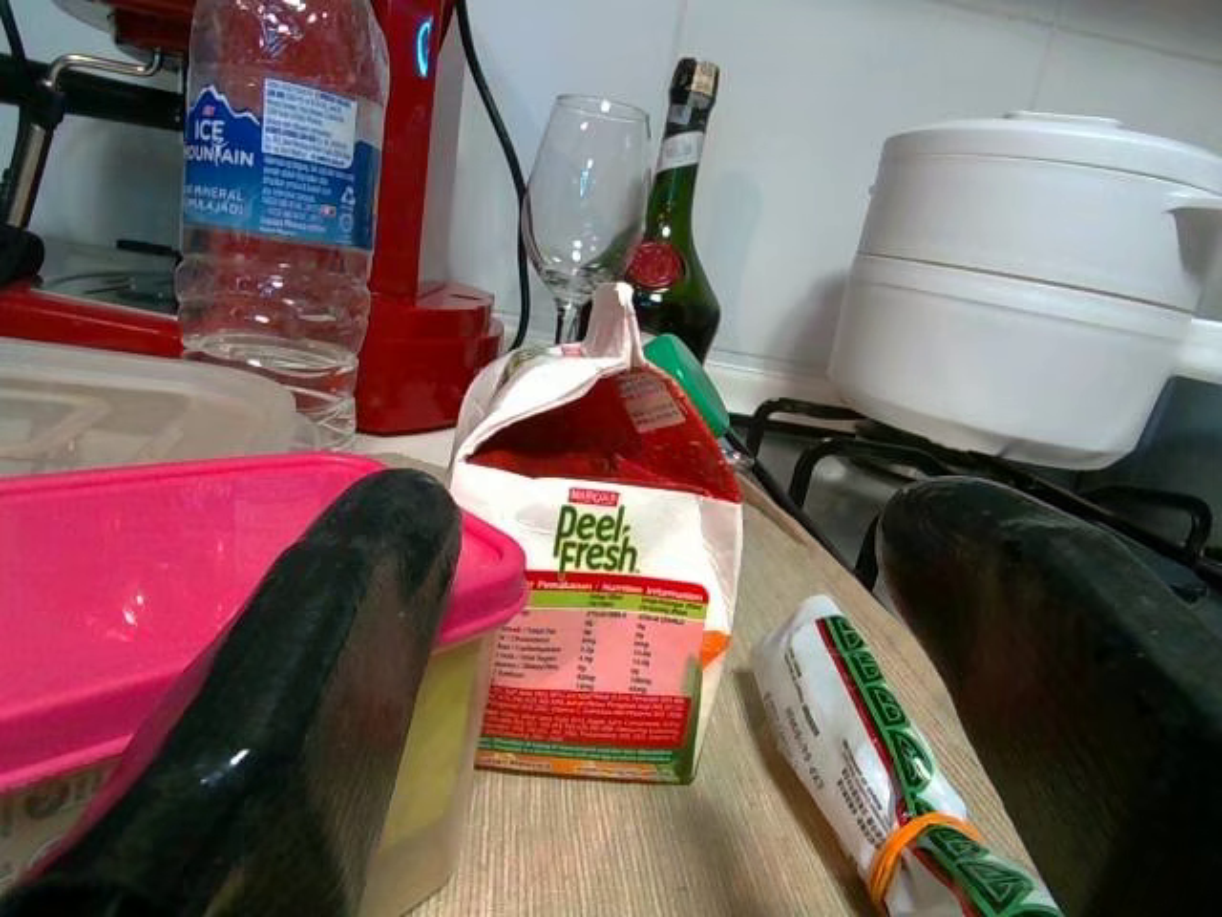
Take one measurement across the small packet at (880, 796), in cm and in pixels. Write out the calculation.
Actual size ≈ 2.4 cm
Opposite edges: (835, 830), (933, 757)
Size in the image = √((933 − 835)² + (830 − 757)²) = 122 px
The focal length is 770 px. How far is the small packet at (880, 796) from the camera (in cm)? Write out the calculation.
Depth = focal length × actual size / size in the image = 770 × 2.4 / 122 = 15.1 cm
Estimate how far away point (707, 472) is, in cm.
16.2
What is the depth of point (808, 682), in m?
0.179
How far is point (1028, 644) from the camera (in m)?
0.072
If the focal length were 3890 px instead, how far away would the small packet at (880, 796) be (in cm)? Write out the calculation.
Depth = focal length × actual size / size in the image = 3890 × 2.4 / 122 = 76.5 cm
